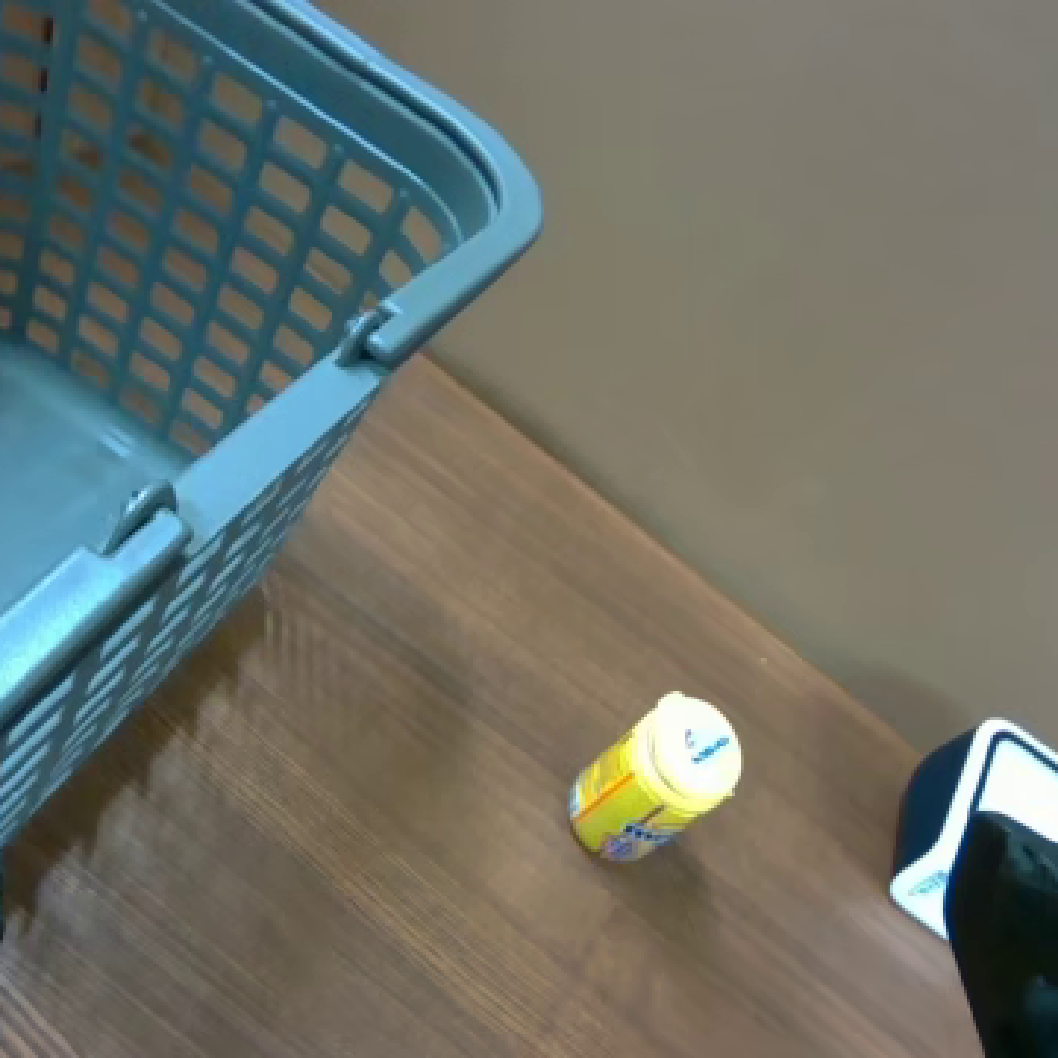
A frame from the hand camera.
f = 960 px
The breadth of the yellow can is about 2.0 inches.
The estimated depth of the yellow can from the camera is 18.6 inches.
